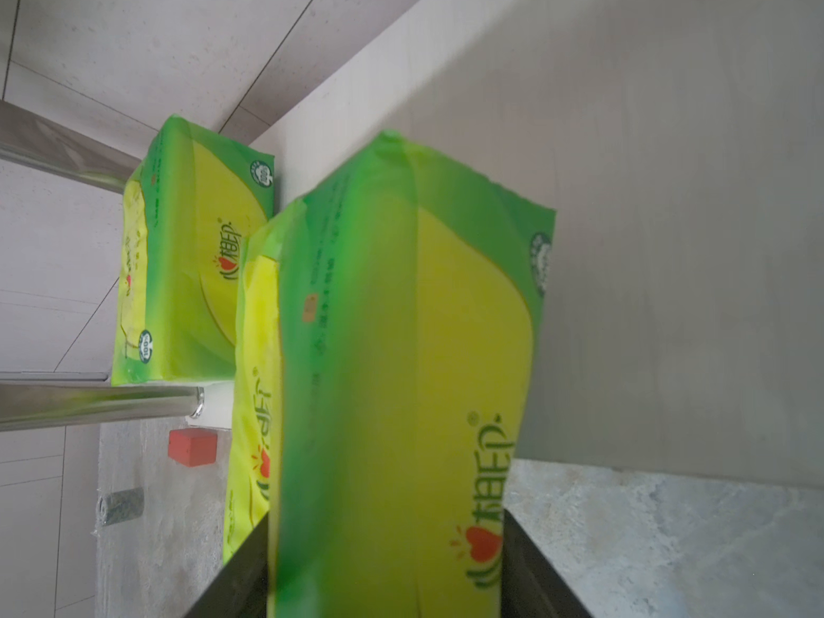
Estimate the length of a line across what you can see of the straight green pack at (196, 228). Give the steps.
Real size ~ 13.2 cm
Edge pixels: (186, 381), (203, 127)
Apparent size = sqrt((203 - 186)**2 + (381 - 127)**2) = 255 px
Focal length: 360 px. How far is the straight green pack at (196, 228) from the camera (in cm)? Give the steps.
Distance from the camera = focal length * real size / apparent size = 360 * 13.2 / 255 = 18.6 cm
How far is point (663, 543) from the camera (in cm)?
14.7
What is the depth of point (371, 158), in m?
0.065
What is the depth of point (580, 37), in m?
0.124
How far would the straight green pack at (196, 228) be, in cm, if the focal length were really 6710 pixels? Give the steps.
Distance from the camera = focal length * real size / apparent size = 6710 * 13.2 / 255 = 347.3 cm
